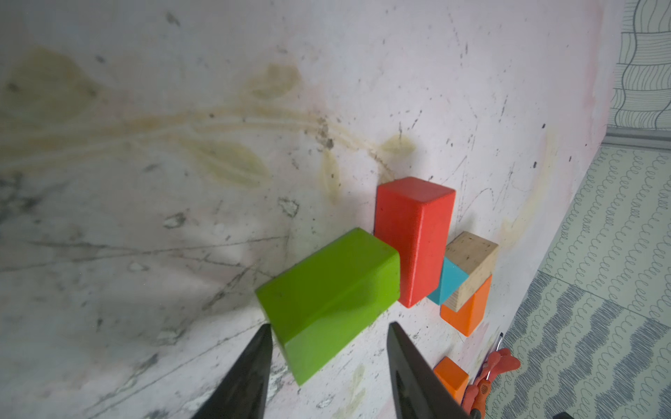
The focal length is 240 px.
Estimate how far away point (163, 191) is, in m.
0.072
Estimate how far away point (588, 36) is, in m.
0.260
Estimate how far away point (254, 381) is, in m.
0.073
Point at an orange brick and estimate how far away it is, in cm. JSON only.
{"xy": [451, 374], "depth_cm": 28.7}
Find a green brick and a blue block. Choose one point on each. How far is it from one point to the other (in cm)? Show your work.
Green brick: at (325, 300), depth ≈ 9.3 cm
Blue block: at (453, 277), depth ≈ 15.6 cm
Offset in the image plane ≈ 8.3 cm
Depth offset = 15.6 - 9.3 = 6.3 cm
Total distance = sqrt(offset in the image plane^2 + depth offset^2) = sqrt(8.3^2 + 6.3^2) = 10.4 cm
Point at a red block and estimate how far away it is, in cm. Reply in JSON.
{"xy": [416, 204], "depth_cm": 11.0}
